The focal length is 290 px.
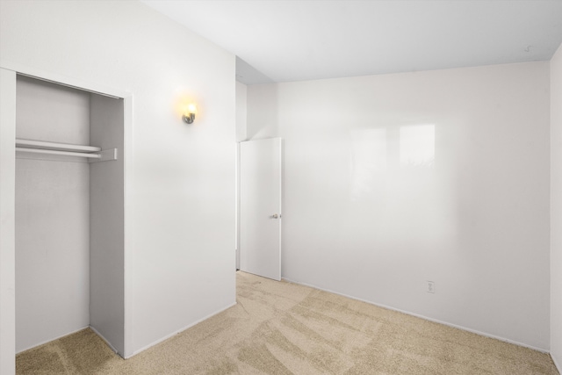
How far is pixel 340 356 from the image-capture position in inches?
93.9

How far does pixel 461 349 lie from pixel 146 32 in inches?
151

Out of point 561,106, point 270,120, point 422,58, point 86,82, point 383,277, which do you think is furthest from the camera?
point 270,120

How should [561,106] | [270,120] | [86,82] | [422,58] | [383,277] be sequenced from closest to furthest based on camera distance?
[86,82], [561,106], [422,58], [383,277], [270,120]

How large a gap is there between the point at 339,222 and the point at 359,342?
1443 mm

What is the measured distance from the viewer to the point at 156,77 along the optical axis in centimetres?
246

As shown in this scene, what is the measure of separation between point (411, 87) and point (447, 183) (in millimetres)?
1120

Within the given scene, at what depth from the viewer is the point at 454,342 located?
2.68 metres

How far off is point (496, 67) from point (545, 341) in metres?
2.60

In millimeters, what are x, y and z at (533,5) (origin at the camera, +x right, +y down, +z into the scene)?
(1724, -1241, 1978)

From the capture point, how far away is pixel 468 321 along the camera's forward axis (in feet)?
9.68

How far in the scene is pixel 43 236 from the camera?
2416mm

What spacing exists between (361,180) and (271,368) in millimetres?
2234

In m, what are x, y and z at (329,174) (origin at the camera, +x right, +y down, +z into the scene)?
(0.63, -0.17, 3.75)

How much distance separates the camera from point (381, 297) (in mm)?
3412

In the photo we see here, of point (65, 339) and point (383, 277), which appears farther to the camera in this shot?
point (383, 277)

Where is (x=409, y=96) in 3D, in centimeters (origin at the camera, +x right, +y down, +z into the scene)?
(143, -102, 322)

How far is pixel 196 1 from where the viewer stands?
219 cm

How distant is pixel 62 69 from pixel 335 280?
11.3 ft

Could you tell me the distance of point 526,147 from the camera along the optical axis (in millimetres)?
2713

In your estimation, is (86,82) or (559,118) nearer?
(86,82)

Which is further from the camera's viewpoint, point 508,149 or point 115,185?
point 508,149

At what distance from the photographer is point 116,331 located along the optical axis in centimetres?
237
